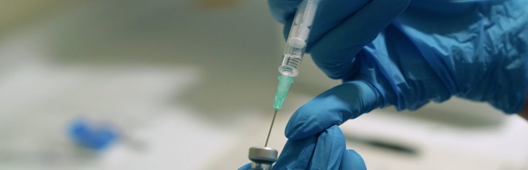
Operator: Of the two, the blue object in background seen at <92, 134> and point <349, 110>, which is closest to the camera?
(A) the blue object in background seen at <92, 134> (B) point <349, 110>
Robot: B
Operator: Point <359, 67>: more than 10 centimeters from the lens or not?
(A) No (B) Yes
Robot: B
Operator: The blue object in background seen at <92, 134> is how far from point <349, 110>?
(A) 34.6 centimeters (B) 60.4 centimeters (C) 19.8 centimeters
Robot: C
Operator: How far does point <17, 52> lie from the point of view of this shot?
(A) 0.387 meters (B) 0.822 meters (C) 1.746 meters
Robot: A
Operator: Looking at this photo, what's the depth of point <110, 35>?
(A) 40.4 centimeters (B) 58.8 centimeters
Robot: A
